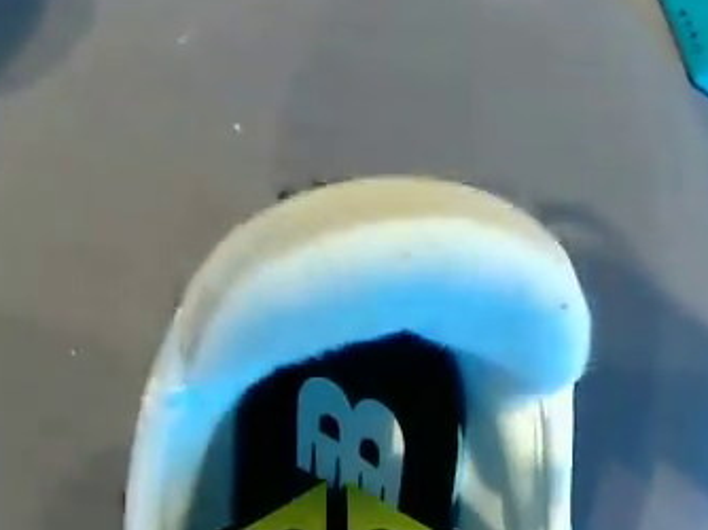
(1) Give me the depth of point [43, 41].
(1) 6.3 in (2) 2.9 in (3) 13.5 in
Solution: (1)
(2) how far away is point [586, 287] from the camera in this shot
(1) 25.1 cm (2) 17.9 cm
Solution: (2)
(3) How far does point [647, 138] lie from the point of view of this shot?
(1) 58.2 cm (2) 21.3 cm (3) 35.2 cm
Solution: (2)
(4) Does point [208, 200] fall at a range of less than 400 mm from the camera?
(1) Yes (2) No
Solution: (1)
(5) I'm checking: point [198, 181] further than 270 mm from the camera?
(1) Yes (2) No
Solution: (2)
